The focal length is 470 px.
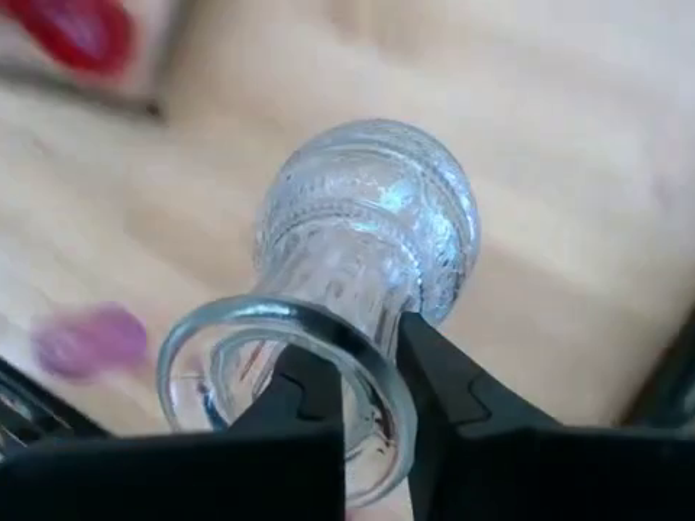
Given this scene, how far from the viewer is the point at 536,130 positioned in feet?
1.101

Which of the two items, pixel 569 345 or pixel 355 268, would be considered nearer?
pixel 355 268

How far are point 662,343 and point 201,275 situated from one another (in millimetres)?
357

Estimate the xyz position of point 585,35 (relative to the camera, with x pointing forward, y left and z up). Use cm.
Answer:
(32.2, -16.1, 15.3)

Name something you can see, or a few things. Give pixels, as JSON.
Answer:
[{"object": "clear glass vase", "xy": [367, 217]}]

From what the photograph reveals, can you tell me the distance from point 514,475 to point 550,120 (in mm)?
333

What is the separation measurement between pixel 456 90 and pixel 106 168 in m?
0.313

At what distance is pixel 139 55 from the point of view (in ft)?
1.167

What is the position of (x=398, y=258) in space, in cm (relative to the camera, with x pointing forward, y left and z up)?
(11.7, -1.3, 0.1)

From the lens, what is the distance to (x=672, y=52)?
1.020ft

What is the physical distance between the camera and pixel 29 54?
15.54 inches

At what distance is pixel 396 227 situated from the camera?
0.123 metres

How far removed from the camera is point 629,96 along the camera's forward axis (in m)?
0.320

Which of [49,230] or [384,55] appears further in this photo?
[49,230]

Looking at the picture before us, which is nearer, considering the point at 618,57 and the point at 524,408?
the point at 524,408

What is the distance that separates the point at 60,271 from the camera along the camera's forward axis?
44.5 centimetres

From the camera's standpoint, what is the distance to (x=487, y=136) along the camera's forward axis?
344 mm

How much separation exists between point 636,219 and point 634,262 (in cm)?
3.0
